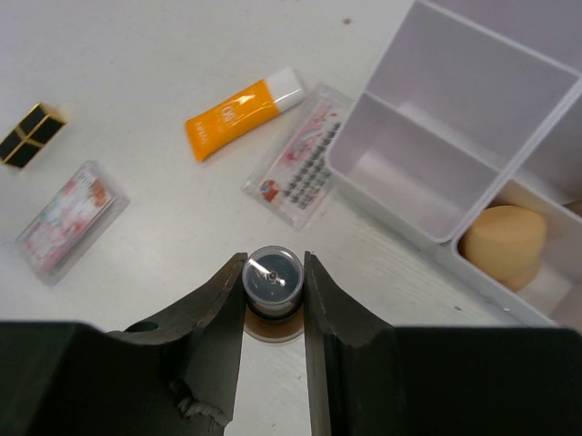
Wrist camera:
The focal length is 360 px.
What distance separates the spot at pixel (156, 202) from the camera? (in centimeters)

34.4

Range to the spot at pixel (87, 289)? (in centimeters)

34.7

Estimate how far from the lens the spot at pixel (313, 73) is. (in centimeters)

32.6

Is the camera closer to the spot at pixel (548, 290) than to the spot at pixel (71, 282)?

yes

Compute the depth of the spot at pixel (335, 333) in camera coordinates. (in centimeters)

7.0

Estimate depth: the spot at pixel (112, 157). (in centimeters)

36.5

